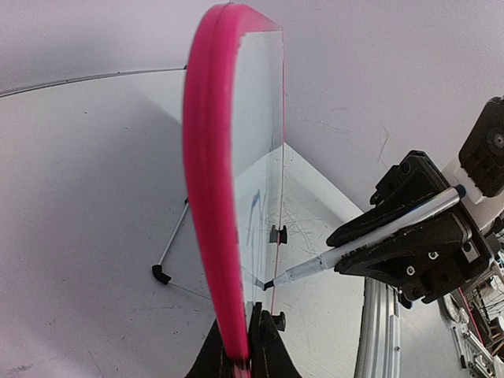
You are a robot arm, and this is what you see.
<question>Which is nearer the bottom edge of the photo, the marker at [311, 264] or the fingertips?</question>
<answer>the fingertips</answer>
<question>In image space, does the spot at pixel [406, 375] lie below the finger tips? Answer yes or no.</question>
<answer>yes</answer>
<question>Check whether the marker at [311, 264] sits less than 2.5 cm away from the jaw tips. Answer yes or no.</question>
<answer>no</answer>
